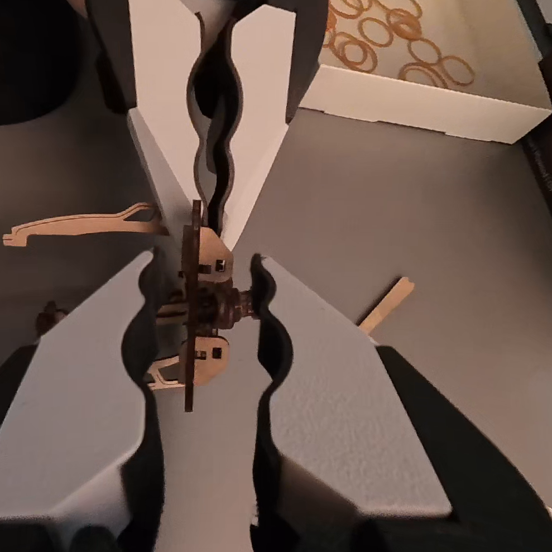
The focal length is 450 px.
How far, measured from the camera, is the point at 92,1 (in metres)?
0.146

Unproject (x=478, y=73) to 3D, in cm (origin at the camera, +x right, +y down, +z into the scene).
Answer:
(14.7, -15.2, 37.5)

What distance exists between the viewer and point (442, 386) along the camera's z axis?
249mm

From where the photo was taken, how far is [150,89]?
15.5 centimetres

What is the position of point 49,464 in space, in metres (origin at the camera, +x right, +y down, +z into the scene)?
(-0.036, 0.030, 0.064)

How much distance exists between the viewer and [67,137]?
22.5 cm

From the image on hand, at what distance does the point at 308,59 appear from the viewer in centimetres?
17.9

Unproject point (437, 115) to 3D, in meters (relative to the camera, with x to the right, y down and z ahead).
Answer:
(0.100, -0.103, 0.316)

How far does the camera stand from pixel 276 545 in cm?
18.5

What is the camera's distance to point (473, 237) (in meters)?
0.303

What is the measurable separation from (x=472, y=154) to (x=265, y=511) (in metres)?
0.272

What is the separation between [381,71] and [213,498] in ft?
0.977

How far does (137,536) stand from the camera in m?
0.166

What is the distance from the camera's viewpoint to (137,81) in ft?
0.502
